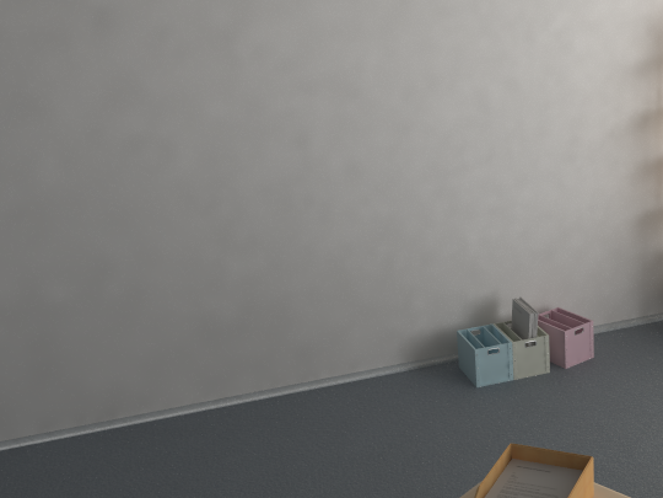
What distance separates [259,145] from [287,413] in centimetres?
121

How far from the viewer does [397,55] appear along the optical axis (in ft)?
15.8

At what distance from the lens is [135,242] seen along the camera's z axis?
15.7ft

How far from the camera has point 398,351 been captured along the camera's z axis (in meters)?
5.25

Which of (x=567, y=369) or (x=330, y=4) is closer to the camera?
(x=330, y=4)

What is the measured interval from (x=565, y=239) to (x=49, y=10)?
8.45ft

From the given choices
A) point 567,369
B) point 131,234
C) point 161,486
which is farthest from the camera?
point 567,369

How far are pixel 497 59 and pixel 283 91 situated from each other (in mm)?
996

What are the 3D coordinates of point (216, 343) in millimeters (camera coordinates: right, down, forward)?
(-523, 434, 5020)

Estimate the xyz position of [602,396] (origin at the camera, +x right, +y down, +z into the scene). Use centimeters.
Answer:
(121, 66, 480)

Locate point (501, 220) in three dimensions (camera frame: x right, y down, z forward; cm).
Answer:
(81, -13, 517)

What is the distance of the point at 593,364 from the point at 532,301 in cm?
45

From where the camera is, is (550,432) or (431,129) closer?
(550,432)

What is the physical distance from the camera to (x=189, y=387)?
16.6 feet

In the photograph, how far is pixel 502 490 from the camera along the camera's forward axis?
8.82 ft

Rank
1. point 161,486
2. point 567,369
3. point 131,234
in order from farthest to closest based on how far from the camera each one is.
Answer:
point 567,369, point 131,234, point 161,486

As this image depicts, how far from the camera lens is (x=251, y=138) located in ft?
15.7

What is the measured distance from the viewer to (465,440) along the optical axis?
4550 millimetres

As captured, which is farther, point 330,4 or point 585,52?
point 585,52

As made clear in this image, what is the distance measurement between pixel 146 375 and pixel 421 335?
131 centimetres

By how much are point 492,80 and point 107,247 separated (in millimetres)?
1872

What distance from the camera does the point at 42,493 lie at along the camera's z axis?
14.8ft

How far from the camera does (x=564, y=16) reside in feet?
16.2
